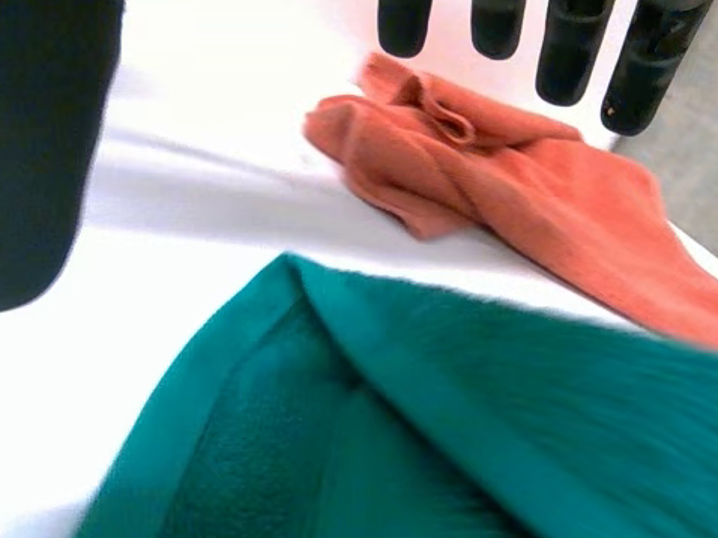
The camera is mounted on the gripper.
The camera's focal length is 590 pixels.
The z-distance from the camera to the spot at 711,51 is 30 in.
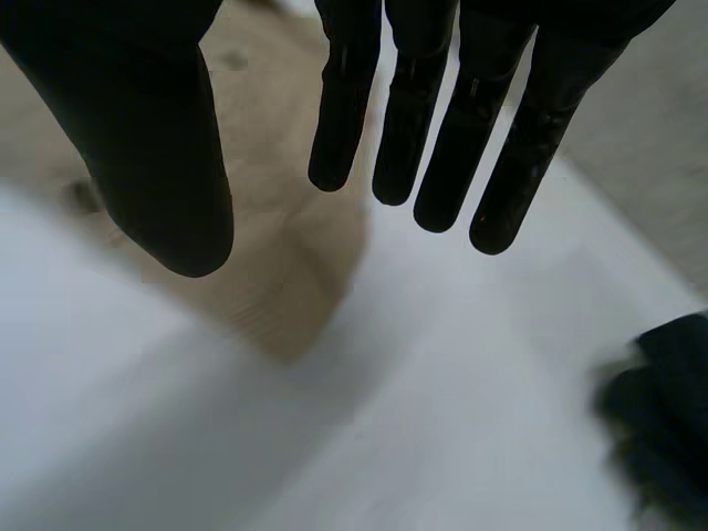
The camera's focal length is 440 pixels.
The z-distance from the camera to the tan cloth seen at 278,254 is 11 in.
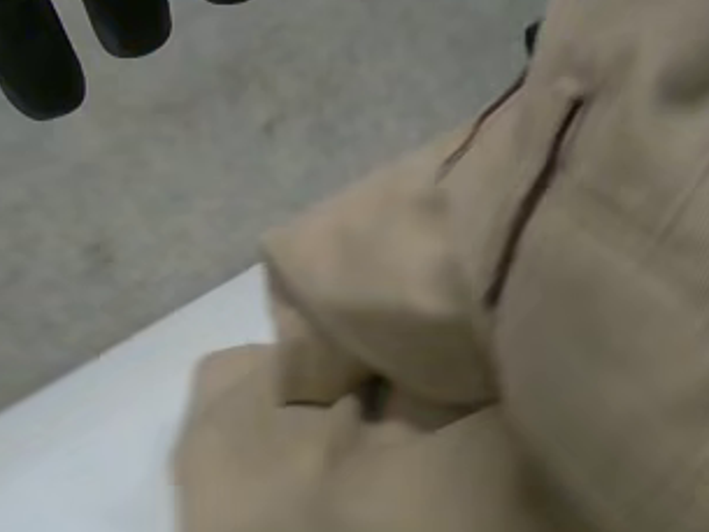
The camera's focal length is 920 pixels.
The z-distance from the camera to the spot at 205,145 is 32 in.
